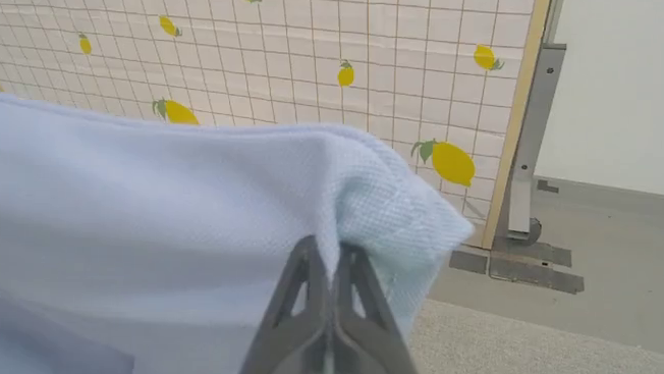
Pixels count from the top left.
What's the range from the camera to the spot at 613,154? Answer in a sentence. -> Its depth is about 102.3 centimeters.
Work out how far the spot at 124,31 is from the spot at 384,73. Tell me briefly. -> Roughly 54.5 centimeters.
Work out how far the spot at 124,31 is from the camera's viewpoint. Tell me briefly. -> 101.8 centimeters, roughly.
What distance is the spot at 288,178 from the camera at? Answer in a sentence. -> The depth is 11.8 centimeters.
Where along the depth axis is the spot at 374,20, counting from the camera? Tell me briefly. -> Looks like 83.0 centimeters.
